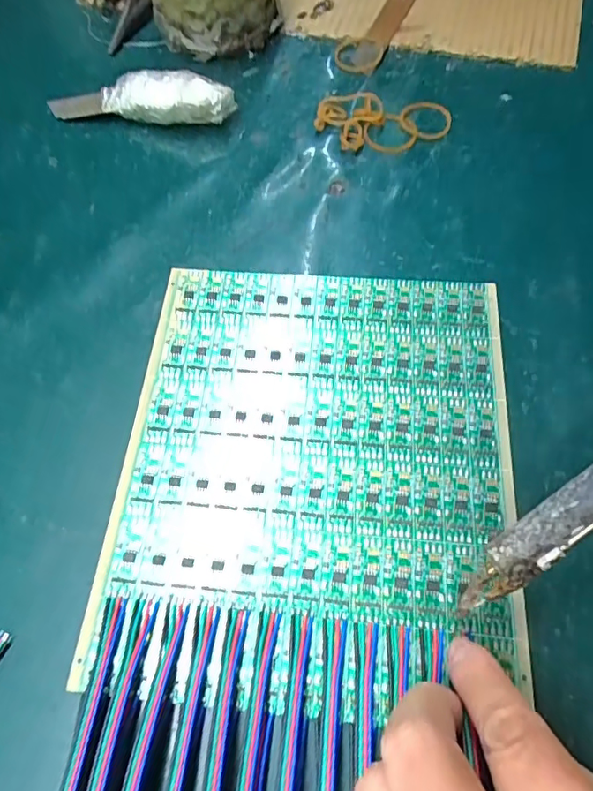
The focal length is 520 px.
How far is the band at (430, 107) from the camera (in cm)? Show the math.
Opposite edges: (398, 121), (452, 121)
Physical span ~ 3.3 cm
Span in the image = 452 - 398 = 54 px
Depth = focal length * physical span / span in the image = 520 * 3.3 / 54 = 31.8 cm
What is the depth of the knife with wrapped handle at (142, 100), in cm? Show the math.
Opposite edges: (47, 103), (237, 109)
Physical span ~ 11.7 cm
Span in the image = sqrt((237 - 47)**2 + (109 - 103)**2) = 190 px
Depth = focal length * physical span / span in the image = 520 * 11.7 / 190 = 32.0 cm
